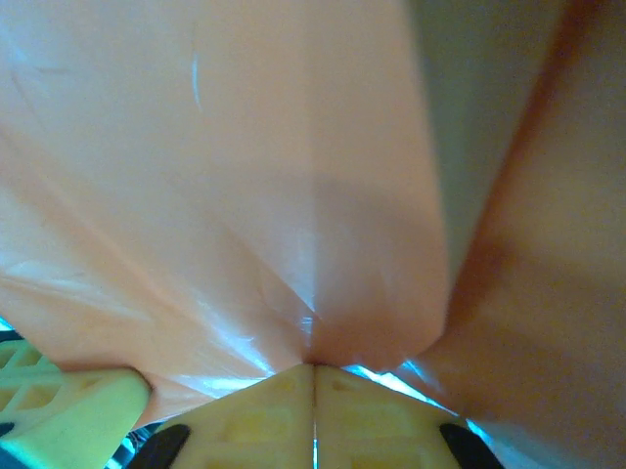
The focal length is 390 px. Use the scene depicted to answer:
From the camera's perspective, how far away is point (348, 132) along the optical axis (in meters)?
0.06

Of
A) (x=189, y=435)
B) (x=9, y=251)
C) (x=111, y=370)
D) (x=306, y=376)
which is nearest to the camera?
(x=189, y=435)

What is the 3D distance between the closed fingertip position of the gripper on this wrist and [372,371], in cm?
1.4

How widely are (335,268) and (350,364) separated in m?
0.03

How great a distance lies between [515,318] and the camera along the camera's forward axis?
0.225 ft

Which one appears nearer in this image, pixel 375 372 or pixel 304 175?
pixel 304 175

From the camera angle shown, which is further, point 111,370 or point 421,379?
point 111,370

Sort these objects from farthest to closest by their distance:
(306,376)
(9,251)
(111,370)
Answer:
1. (111,370)
2. (9,251)
3. (306,376)

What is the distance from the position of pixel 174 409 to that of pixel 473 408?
114 millimetres

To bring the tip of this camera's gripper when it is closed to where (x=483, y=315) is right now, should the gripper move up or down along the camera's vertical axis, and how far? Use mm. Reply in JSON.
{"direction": "up", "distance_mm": 21}

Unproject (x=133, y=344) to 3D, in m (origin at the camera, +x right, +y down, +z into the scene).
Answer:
(-0.060, 0.035, 0.127)

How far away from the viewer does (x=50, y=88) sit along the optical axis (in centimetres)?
7.8

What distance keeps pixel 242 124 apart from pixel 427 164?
0.03 m

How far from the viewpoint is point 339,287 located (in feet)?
0.27

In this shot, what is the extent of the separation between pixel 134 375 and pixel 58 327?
0.03 metres

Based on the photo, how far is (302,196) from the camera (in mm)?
72

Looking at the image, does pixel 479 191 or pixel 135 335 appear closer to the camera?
pixel 479 191

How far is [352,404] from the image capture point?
7.1 centimetres

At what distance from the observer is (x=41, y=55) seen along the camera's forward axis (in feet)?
0.24

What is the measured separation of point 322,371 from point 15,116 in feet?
0.29

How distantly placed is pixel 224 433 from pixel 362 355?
40 millimetres

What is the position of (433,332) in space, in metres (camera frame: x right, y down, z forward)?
(0.025, 0.020, 0.081)

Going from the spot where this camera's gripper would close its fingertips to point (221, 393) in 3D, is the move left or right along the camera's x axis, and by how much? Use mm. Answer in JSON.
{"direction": "left", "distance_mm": 32}

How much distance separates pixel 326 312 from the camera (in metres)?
0.09

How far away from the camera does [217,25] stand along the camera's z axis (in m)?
0.06

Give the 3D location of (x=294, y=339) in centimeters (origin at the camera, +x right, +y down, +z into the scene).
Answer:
(-0.5, 2.5, 9.6)

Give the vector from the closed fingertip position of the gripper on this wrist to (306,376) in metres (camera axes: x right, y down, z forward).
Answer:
(-0.002, -0.006, -0.012)
